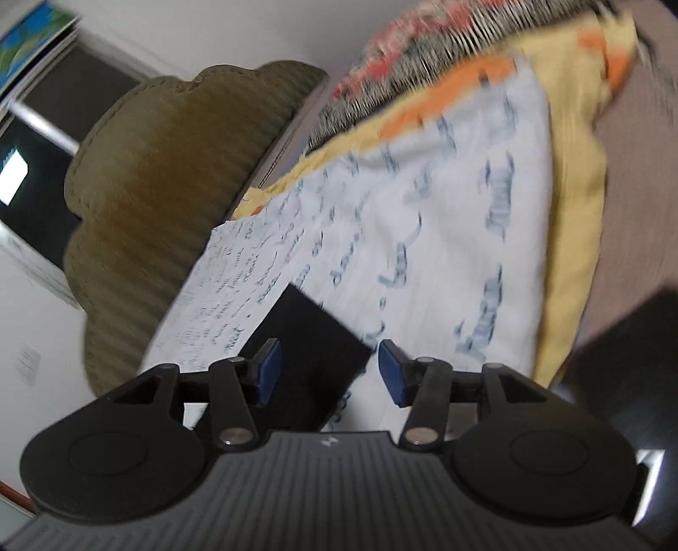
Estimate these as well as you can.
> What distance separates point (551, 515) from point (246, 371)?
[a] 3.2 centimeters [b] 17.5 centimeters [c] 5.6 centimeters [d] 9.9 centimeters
d
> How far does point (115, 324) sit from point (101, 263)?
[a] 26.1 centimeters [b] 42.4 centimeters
a
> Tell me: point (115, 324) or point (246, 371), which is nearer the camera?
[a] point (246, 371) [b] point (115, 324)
a
